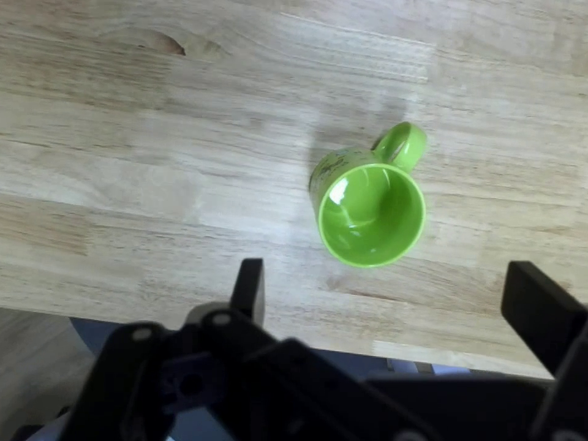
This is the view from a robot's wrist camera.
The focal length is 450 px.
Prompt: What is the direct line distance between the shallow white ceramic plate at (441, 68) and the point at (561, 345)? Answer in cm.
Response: No shallow white ceramic plate in view.

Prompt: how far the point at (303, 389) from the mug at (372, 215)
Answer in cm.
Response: 37 cm.

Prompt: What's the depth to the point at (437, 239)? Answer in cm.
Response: 46 cm.

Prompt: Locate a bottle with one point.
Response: No bottle visible.

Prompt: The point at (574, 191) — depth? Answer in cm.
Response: 45 cm.

